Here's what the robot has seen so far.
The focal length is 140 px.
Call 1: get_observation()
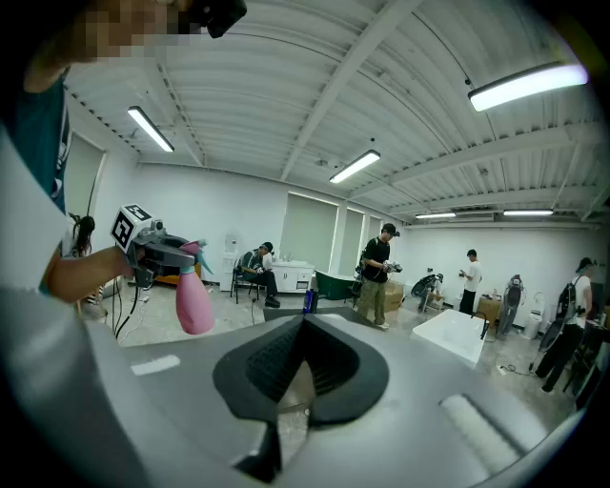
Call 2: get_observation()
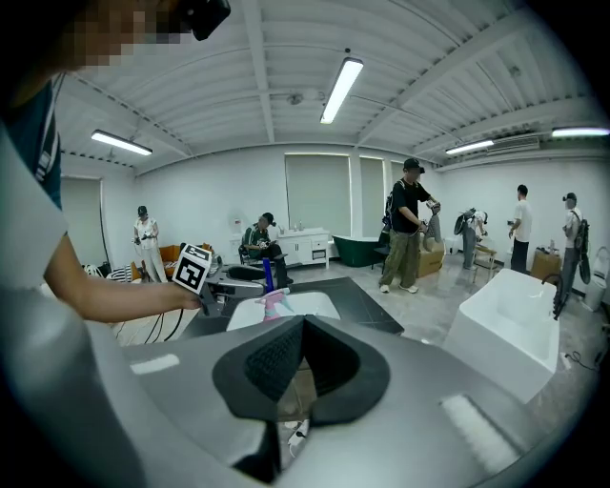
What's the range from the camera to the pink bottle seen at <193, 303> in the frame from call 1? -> 0.24 metres.
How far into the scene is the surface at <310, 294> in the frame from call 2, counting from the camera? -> 0.76 metres.
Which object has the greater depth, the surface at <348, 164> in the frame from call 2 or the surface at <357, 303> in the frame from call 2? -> The surface at <348, 164> in the frame from call 2.
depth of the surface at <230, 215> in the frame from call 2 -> 3.10 metres.
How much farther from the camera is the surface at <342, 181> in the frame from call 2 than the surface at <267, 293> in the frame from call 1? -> 0.75 metres.
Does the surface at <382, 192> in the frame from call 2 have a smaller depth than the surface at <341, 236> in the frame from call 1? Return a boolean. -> True
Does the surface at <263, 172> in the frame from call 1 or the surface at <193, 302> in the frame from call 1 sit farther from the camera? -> The surface at <263, 172> in the frame from call 1.
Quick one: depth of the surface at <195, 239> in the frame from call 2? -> 3.07 metres.
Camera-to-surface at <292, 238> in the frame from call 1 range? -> 3.92 metres.
